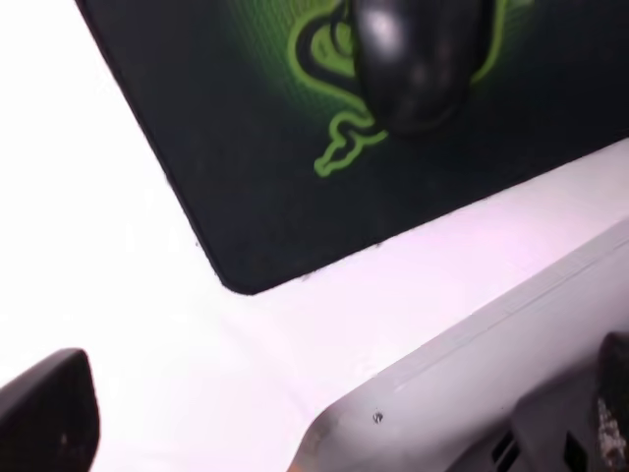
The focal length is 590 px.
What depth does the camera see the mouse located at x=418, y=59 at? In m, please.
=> It's 0.259m away.
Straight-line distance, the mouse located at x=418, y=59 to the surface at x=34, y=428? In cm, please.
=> ~21.9cm
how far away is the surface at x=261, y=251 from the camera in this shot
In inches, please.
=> It's roughly 12.5in from the lens.
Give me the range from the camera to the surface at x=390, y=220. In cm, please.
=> The surface at x=390, y=220 sits about 31.7cm away.
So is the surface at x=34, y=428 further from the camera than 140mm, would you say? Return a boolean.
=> false
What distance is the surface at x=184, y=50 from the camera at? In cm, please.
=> I'd estimate 28.1cm.
